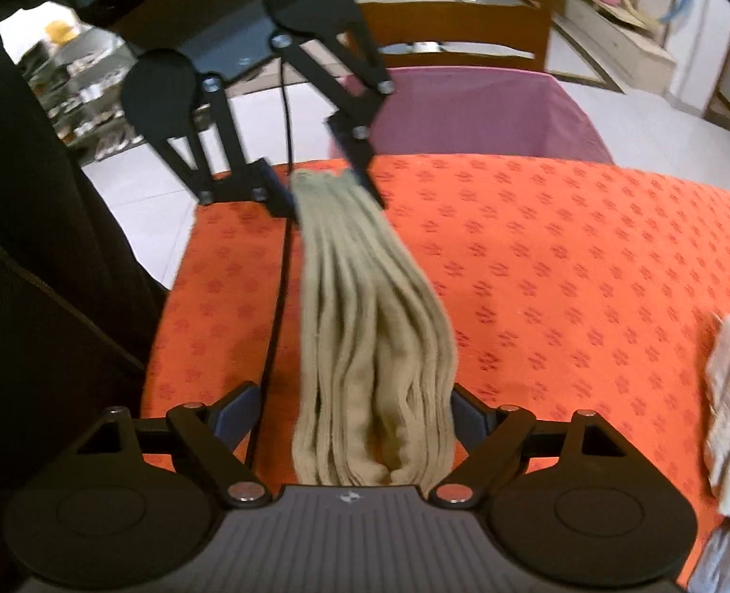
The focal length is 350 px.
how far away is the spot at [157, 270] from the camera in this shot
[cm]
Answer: 120.3 cm
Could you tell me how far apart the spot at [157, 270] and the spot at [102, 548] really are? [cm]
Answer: 140.2 cm
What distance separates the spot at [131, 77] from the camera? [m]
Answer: 0.119 m
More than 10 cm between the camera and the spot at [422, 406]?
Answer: Yes
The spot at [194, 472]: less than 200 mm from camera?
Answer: Yes
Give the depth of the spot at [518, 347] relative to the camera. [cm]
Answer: 18.8 cm
